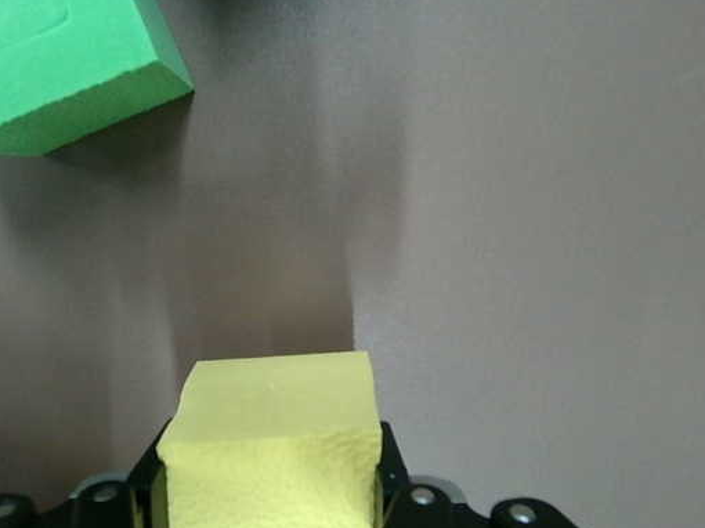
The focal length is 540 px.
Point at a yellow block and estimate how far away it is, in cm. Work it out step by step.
Position in the image: (271, 441)
Edges: (167, 471), (373, 471)
Apparent span = 373 - 167 = 206 px
Real span ≈ 4.8 cm
Distance = focal length × real span / apparent span = 540 × 4.8 / 206 = 12.6 cm
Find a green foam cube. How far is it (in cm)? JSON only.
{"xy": [22, 38], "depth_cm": 12.6}
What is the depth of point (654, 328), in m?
0.216
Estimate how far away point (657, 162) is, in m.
0.203
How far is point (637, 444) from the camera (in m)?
0.226
